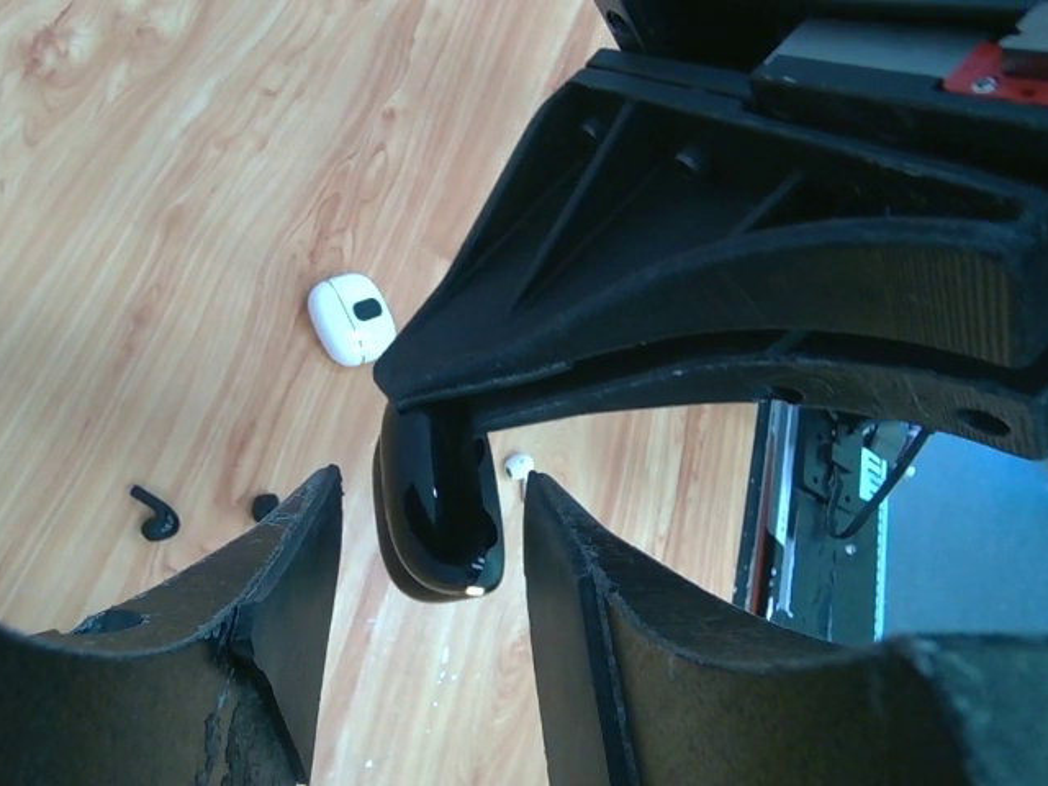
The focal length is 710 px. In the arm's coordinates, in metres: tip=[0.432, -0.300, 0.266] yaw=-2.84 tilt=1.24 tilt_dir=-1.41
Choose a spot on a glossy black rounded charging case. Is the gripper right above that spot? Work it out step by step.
Glossy black rounded charging case: at (433, 459)
Spot straight below the gripper: (415, 490)
Error right in the image: about 0.003 m
Error up in the image: about 0.007 m
Image right, in the arm's axes = (cos(yaw), sin(yaw)) = (cos(-2.84), sin(-2.84)) = (-0.955, -0.297)
Image up, in the arm's axes = (-sin(yaw), cos(yaw)) = (0.297, -0.955)
Move = error right * image right + error up * image up = 0.003 * (-0.955, -0.297) + 0.007 * (0.297, -0.955) = (-0.001, -0.008) m
New position = tip + move = (0.432, -0.300) + (-0.001, -0.008) = (0.431, -0.308) m
Length of the move = sqrt((-0.001)^2 + (-0.008)^2) = 0.008 m
Lined up (within 0.02 m)? 0.008 < 0.02, so yes
